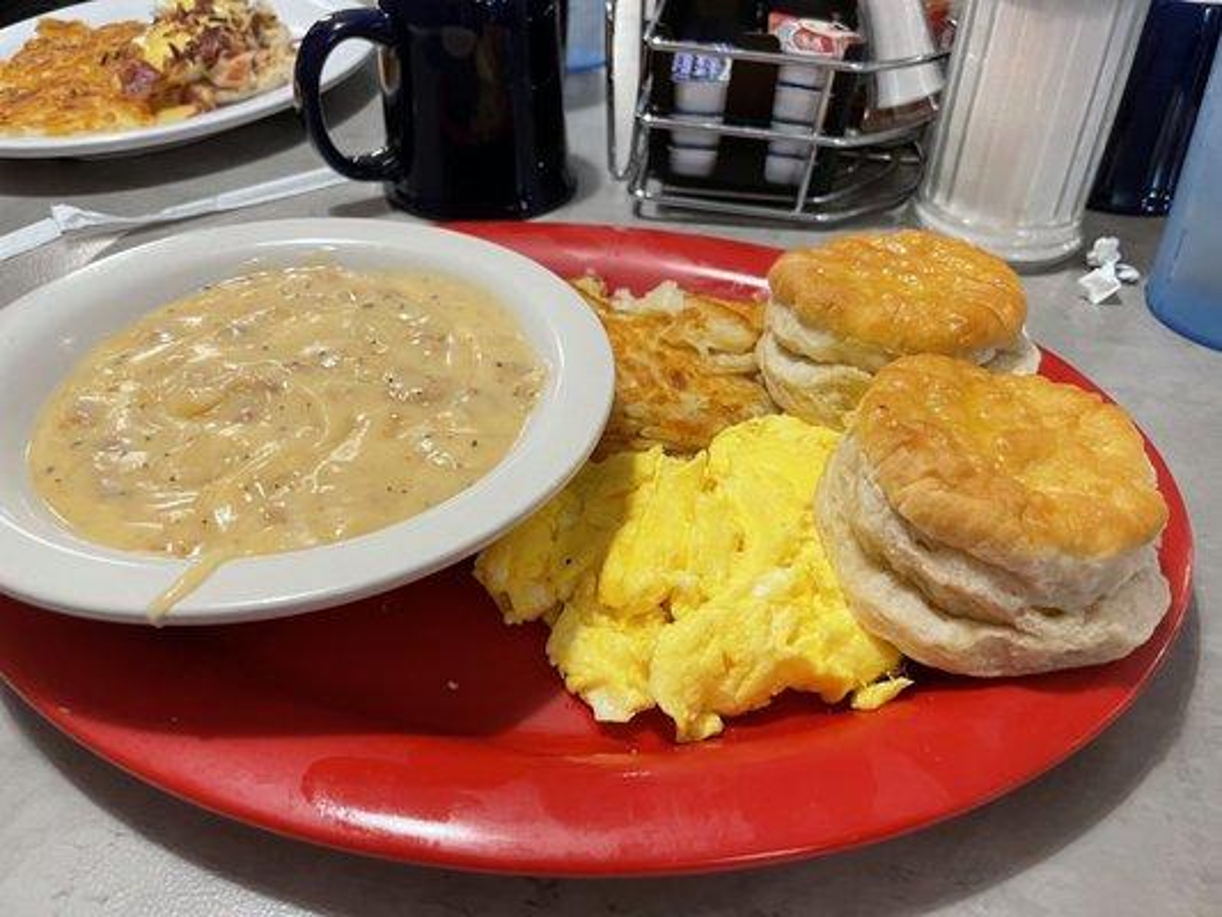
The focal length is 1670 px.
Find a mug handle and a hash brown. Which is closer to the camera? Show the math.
Mug handle: pixel (315, 92), depth ≈ 55.6 cm
Hash brown: pixel (677, 365), depth ≈ 46.4 cm
Compare the depths: 46.4 < 55.6
Closer: hash brown
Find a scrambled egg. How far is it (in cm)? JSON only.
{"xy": [691, 581], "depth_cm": 40.2}
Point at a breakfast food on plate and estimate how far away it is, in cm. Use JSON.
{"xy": [283, 413], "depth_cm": 40.3}
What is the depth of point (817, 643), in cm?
38.3
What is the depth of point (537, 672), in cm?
40.4
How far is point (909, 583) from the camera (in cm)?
38.2
